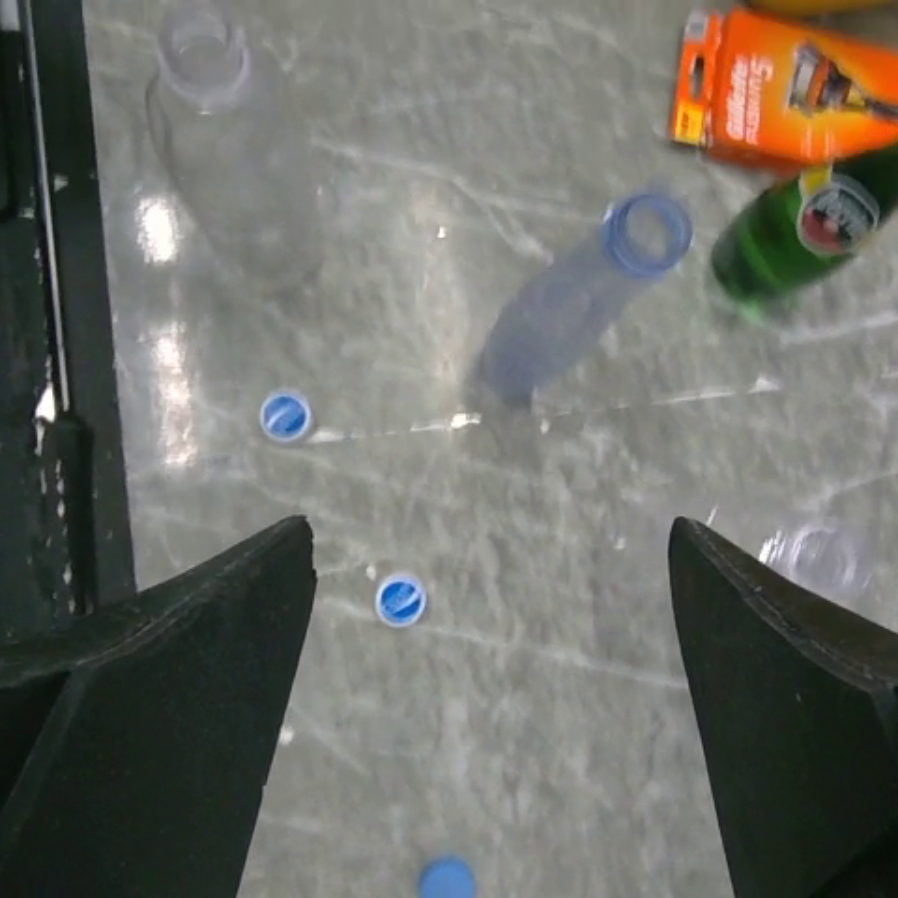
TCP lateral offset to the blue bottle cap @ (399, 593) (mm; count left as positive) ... +67
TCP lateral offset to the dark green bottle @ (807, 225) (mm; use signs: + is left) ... -168
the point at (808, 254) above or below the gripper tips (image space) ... above
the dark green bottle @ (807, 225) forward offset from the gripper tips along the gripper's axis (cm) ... 28
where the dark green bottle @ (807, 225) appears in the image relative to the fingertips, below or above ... above
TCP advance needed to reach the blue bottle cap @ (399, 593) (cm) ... 14
